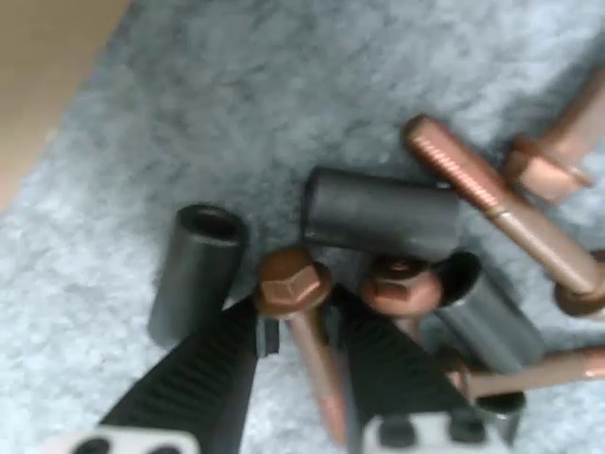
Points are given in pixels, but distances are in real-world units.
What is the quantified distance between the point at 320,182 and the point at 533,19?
0.185ft

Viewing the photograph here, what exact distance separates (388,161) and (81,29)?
71mm

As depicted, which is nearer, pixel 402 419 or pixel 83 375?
pixel 402 419

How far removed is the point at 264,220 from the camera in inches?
4.29

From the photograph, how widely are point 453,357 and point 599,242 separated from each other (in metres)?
0.05

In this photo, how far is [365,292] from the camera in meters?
0.10

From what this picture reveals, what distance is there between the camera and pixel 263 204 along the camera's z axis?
107 millimetres

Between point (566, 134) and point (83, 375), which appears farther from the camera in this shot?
point (83, 375)

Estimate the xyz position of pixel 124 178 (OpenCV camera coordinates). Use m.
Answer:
(-0.042, -0.012, 0.103)

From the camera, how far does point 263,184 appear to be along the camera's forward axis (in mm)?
105

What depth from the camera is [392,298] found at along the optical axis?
101 mm

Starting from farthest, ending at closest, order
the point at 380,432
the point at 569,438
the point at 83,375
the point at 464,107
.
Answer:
the point at 569,438 → the point at 83,375 → the point at 464,107 → the point at 380,432

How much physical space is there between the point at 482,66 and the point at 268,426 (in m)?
0.12

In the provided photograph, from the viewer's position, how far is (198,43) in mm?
90

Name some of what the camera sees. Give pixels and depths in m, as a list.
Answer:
- bolt (293, 281): 0.099 m

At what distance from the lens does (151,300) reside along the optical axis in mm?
119

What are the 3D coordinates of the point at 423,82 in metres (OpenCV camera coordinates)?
(0.027, -0.032, 0.095)

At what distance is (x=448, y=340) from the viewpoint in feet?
0.42
